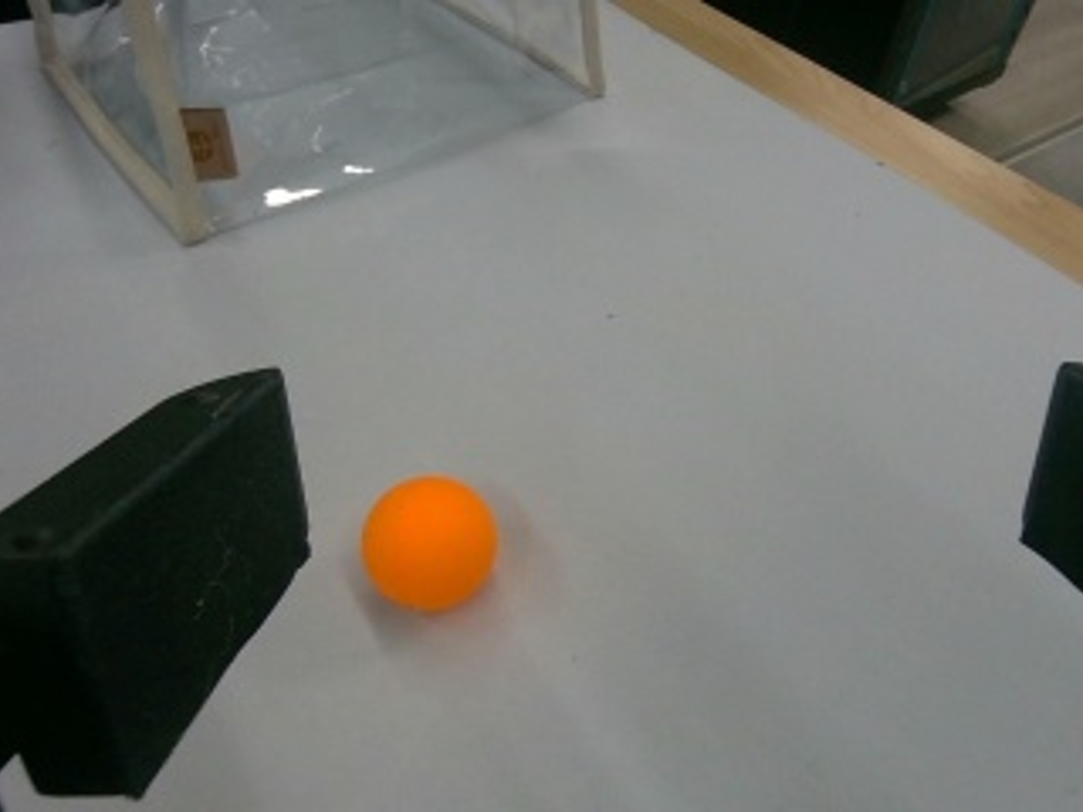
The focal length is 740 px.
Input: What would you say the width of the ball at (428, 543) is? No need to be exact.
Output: 4 cm
